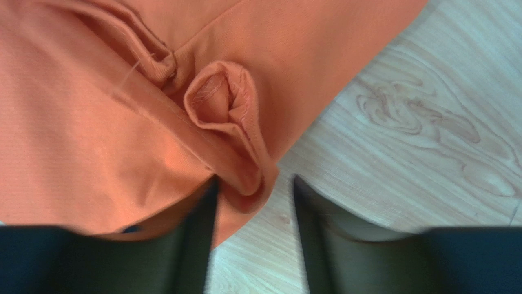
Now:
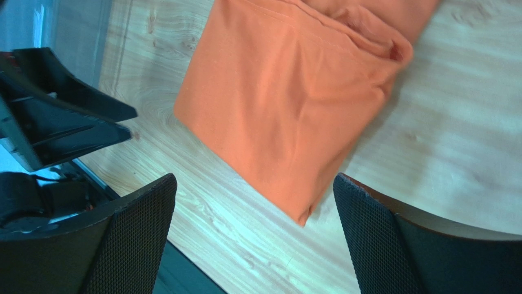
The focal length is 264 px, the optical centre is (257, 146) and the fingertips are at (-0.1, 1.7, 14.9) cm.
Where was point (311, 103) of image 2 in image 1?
[162, 181]
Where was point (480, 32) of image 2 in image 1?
[376, 129]
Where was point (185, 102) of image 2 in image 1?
out of view
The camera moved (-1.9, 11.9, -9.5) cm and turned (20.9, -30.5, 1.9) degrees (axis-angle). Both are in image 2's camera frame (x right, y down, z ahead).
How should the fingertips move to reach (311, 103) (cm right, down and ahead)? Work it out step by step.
In image 1: (162, 181)
Lens distortion: small
Corrected for the turn = (162, 181) rotated by (-20.9, 30.5, -1.9) degrees = (309, 288)
Parallax in y = 288 - 103 = 185 px
Pixels from centre = 288 - 146 = 142 px
Depth = (focal length × move down - pixels from centre × move ahead) / parallax = (264 × 11.9 - 142 × (-9.5)) / 185 = (3141.6 - (-1349)) / 185 = 4490.6 / 185 = 24.3 cm
Right of the camera = (x - centre x) × depth / focal length = (311 - 257) × 24.3 / 264 = 5.0 cm
Down from the camera = (y - centre y) × depth / focal length = (103 - 146) × 24.3 / 264 = -4.0 cm
From the fingertips = (right, down, depth) - fingertips = (5.0, -4.0, 24.3) - (-0.1, 1.7, 14.9) = (5.1, -5.7, 9.4) cm
Is that point where the fingertips would close? no
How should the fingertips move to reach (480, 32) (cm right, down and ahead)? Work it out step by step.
In image 1: (376, 129)
Lens distortion: small
Corrected for the turn = (376, 129) rotated by (-20.9, 30.5, -1.9) degrees = (650, 241)
Parallax in y = 241 - 32 = 209 px
Pixels from centre = 241 - 146 = 95 px
Depth = (focal length × move down - pixels from centre × move ahead) / parallax = (264 × 11.9 - 95 × (-9.5)) / 209 = (3141.6 - (-902.5)) / 209 = 4044.1 / 209 = 19.3 cm
Right of the camera ≈ 16.5 cm
Down from the camera ≈ -8.4 cm
From the fingertips = (right, down, depth) - fingertips = (16.5, -8.4, 19.3) - (-0.1, 1.7, 14.9) = (16.6, -10.1, 4.4) cm
Is that point where the fingertips would close? no
